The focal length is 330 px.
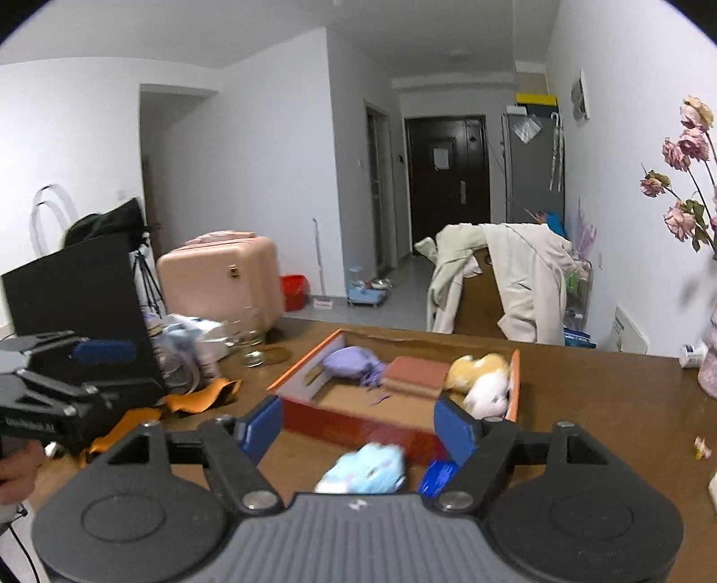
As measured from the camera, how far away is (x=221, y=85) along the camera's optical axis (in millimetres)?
2668

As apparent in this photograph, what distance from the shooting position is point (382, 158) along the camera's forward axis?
3.790 metres

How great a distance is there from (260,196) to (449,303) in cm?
254.7

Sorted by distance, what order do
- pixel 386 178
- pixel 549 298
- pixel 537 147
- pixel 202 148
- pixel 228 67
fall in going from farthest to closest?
pixel 386 178
pixel 202 148
pixel 228 67
pixel 537 147
pixel 549 298

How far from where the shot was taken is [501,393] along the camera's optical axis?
17.22 inches

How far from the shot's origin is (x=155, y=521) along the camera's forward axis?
0.042 metres

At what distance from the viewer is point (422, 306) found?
3023mm

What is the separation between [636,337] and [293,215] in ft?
9.320

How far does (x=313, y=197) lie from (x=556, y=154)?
2.229 metres

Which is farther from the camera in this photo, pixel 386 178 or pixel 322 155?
pixel 386 178

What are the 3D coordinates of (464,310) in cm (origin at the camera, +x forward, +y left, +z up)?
(119.9, -38.6, 5.1)

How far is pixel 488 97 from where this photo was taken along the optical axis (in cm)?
353.6

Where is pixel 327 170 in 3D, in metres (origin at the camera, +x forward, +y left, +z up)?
(2.689, 0.293, 1.340)

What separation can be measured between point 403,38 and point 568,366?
3.456 m

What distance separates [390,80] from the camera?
142.88 inches

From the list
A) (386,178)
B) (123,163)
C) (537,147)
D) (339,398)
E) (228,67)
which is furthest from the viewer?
(386,178)

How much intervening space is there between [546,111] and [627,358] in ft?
9.014

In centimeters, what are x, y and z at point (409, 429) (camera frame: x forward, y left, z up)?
(36.7, -5.6, -12.1)

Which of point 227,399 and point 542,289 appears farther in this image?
point 542,289

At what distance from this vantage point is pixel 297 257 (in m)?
3.147

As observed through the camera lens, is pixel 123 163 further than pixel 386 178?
No

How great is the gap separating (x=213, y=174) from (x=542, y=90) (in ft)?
11.990

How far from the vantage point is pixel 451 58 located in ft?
9.337
